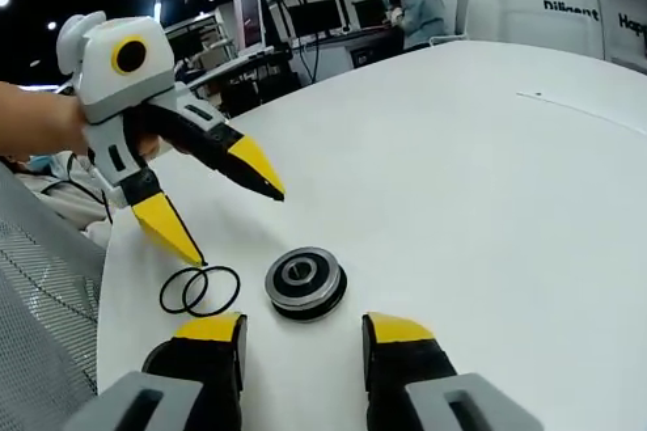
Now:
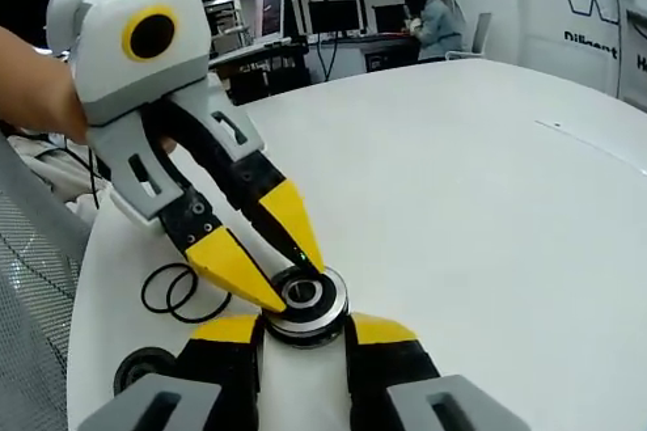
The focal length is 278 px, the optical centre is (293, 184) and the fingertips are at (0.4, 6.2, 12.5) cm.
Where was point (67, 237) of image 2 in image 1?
[83, 263]
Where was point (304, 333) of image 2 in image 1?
[303, 306]
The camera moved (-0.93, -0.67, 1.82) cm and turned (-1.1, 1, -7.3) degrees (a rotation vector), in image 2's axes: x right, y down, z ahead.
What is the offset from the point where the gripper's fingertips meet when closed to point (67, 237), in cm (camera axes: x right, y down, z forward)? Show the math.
Same point in image 1: (83, 263)
Lens distortion: too large to triangulate
Depth by eye ≈ 21.7 cm
Right of the camera ≈ -24.0 cm
Down from the camera ≈ 5.6 cm
From the fingertips = (right, down, depth) - fingertips = (-24.0, 5.6, 21.7) - (0.4, 6.2, 12.5) = (-24.4, -0.6, 9.2) cm
If I closed now, would that point be between the fingertips? no
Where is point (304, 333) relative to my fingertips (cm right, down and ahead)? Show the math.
Same point in image 1: (303, 306)
Lens distortion: too large to triangulate
Depth by eye ≈ 10.8 cm
Right of the camera ≈ 0.5 cm
Down from the camera ≈ 6.5 cm
From the fingertips = (right, down, depth) - fingertips = (0.5, 6.5, 10.8) - (0.4, 6.2, 12.5) = (0.1, 0.3, -1.7) cm
If I closed now, would that point be between the fingertips? yes
